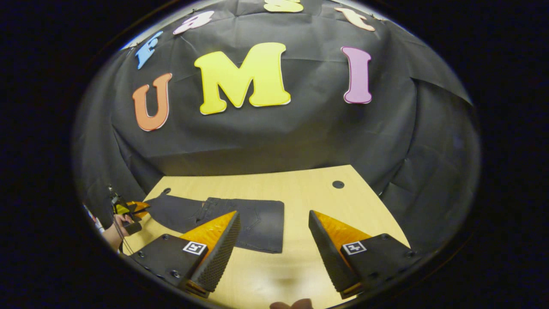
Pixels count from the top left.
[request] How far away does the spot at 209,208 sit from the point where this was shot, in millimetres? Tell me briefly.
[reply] Around 441 mm.
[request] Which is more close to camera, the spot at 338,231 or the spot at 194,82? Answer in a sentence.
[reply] The spot at 338,231 sits closer.
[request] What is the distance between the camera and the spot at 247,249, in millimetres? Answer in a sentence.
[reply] It's roughly 314 mm from the lens.
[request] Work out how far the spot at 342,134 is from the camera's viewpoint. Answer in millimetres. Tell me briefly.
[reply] Roughly 581 mm.
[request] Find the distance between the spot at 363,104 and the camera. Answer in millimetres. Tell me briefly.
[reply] Roughly 492 mm from the viewpoint.
